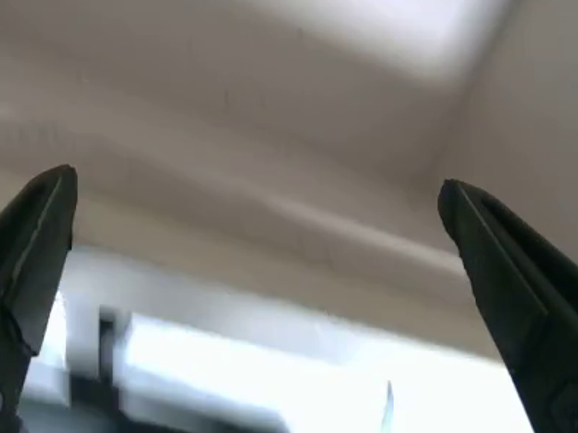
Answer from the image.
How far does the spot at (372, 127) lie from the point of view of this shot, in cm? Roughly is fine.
30 centimetres.
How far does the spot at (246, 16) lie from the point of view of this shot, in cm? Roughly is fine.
26 centimetres.
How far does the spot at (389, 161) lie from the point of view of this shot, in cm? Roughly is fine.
31 centimetres.
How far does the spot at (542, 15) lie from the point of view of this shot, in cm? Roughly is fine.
26 centimetres.
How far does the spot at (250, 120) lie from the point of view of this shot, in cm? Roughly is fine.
28 centimetres.
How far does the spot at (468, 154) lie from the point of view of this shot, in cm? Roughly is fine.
29 centimetres.
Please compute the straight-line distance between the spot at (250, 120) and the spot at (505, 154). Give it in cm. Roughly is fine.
14 centimetres.
